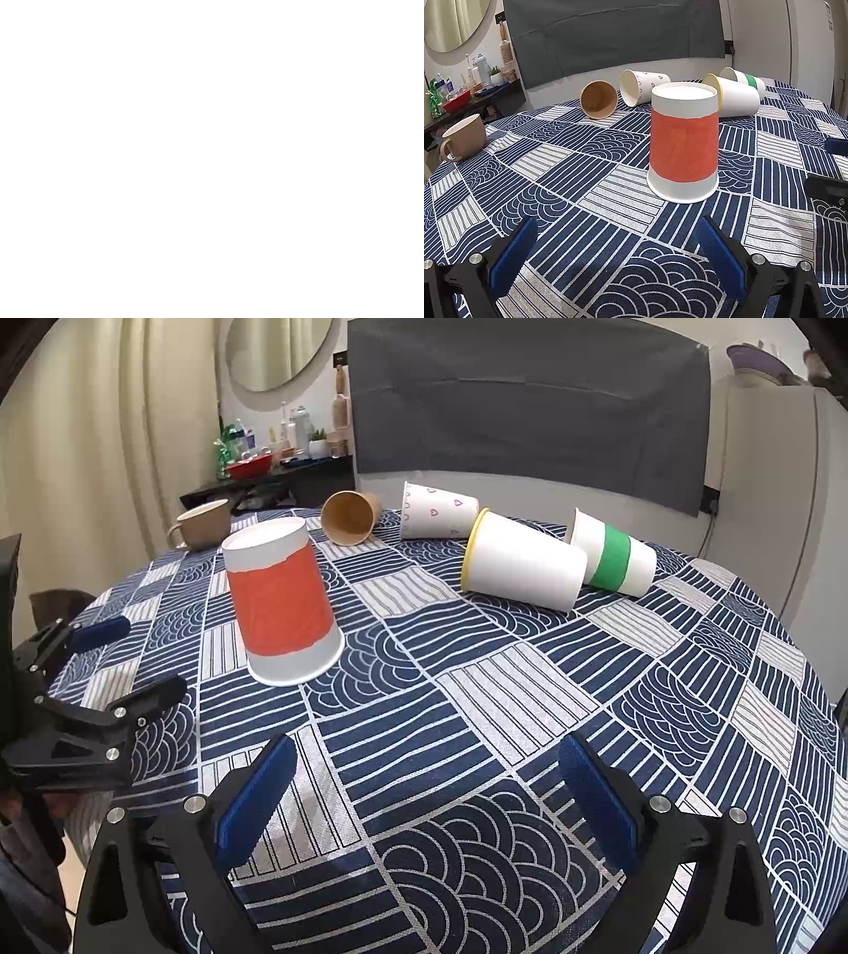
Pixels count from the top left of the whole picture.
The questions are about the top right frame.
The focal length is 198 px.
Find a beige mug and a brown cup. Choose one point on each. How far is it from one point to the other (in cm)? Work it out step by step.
Beige mug: pixel (464, 137), depth ≈ 30.1 cm
Brown cup: pixel (599, 103), depth ≈ 37.6 cm
Offset across the image ≈ 27.1 cm
Depth offset = 37.6 - 30.1 = 7.5 cm
Total distance = √(offset across the image² + depth offset²) = √(27.1² + 7.5²) = 28.1 cm
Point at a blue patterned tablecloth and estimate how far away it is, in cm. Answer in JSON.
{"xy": [565, 209], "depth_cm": 18.3}
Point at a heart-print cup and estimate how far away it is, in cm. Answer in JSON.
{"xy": [642, 86], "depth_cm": 34.5}
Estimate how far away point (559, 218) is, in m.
0.174
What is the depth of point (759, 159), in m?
0.192
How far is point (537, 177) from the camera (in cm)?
23.6
